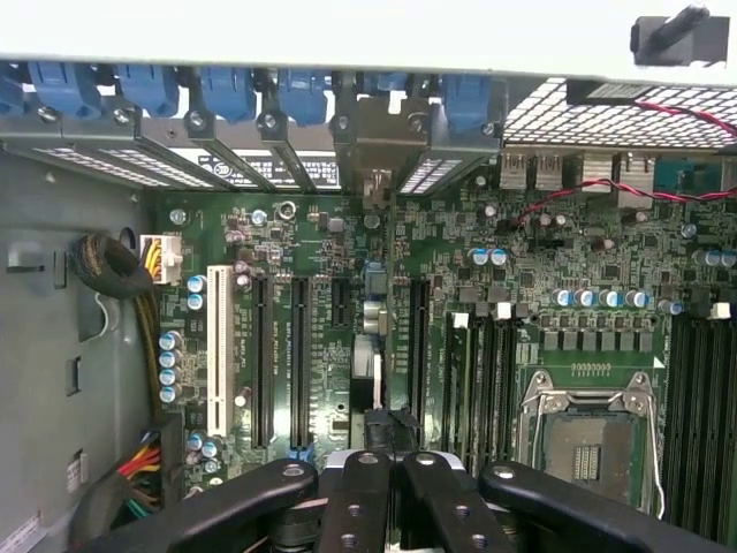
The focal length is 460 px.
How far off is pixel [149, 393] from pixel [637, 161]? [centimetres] 26.9
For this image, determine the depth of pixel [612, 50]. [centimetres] 8.7
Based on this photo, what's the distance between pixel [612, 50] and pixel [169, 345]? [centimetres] 22.1
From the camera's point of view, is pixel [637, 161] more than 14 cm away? Yes
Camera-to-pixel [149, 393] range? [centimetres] 23.9
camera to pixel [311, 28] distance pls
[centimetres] 8.4
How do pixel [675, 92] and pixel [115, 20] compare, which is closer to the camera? pixel [115, 20]
